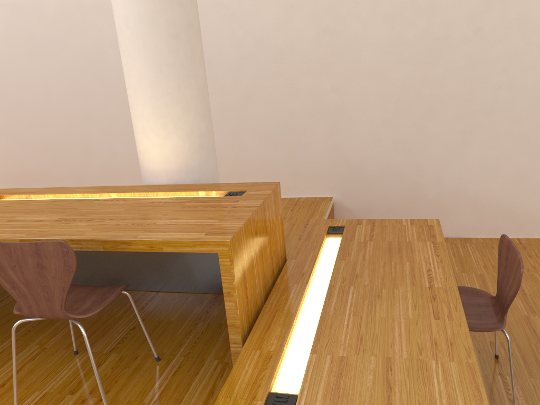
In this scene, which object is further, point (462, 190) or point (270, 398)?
point (462, 190)

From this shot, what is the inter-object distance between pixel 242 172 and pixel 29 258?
2.79m

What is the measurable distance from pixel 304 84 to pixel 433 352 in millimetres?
2770

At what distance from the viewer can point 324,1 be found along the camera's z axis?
3625 mm

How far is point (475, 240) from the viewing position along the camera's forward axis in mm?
3830

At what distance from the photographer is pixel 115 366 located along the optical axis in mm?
1974

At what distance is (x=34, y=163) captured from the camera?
4747 millimetres

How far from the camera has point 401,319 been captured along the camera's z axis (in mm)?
1704

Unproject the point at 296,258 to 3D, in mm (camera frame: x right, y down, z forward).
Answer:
(129, 278, 2312)

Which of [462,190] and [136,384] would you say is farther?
[462,190]

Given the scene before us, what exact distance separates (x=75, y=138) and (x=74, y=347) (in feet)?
9.68

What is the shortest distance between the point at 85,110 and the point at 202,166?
2.46m

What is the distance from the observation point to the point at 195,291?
8.37 ft

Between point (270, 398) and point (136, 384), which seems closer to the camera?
point (270, 398)

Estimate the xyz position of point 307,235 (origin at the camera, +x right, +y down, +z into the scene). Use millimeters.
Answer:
(210, 183, 2600)

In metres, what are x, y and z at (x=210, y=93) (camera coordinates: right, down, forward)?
(-0.52, -0.95, 4.07)

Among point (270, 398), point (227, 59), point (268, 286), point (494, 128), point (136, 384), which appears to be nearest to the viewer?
point (270, 398)

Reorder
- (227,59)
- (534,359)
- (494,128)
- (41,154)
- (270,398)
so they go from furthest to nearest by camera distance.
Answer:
(41,154) → (227,59) → (494,128) → (534,359) → (270,398)

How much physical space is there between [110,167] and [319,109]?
2.11 meters

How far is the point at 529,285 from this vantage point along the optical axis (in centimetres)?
306

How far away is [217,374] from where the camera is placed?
186cm

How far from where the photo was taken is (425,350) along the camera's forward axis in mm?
1519

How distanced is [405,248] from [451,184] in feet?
5.72
